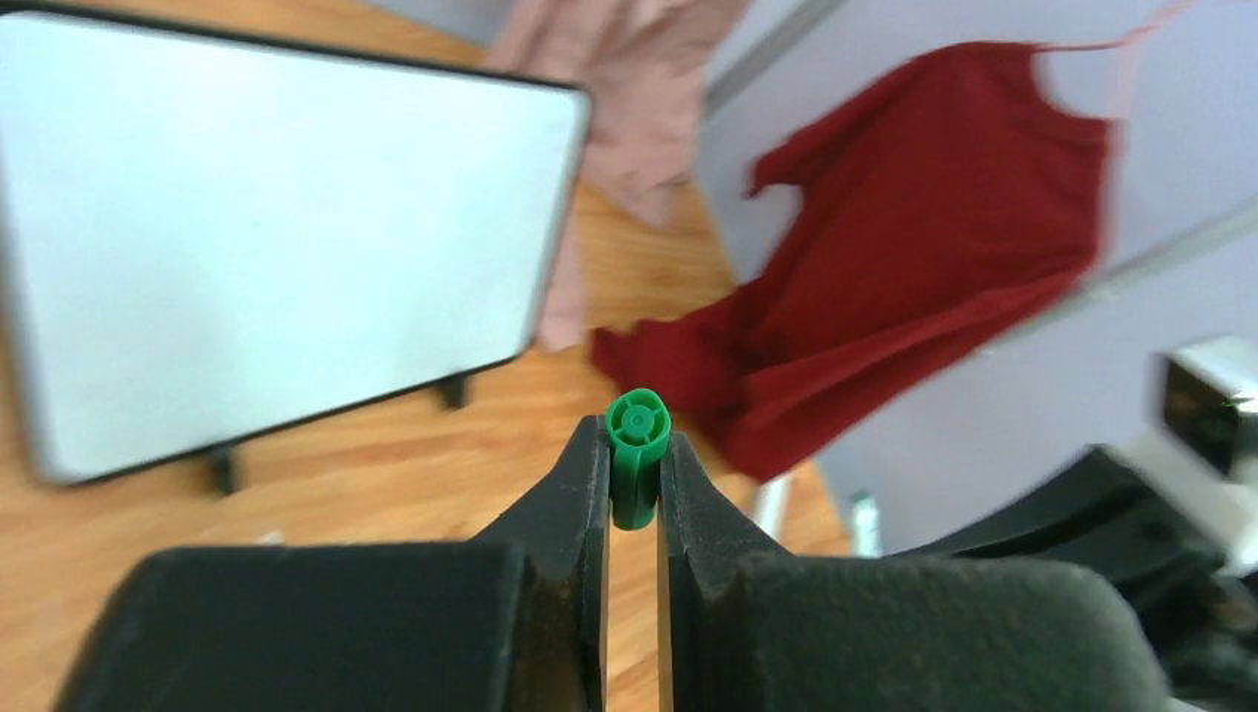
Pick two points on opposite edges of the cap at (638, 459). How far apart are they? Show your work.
Actual size ≈ 2.8 cm
Edge pixels: (638, 389), (638, 528)
Size in pixels = 528 − 389 = 139 px
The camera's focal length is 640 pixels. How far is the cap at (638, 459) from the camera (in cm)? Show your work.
Distance from the camera = focal length × actual size ÷ size in pixels = 640 × 2.8 ÷ 139 = 12.9 cm
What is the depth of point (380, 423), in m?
0.434
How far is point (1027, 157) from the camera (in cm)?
46.9
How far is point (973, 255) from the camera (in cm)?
46.2
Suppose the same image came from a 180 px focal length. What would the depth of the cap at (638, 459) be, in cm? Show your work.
Distance from the camera = focal length × actual size ÷ size in pixels = 180 × 2.8 ÷ 139 = 3.6 cm
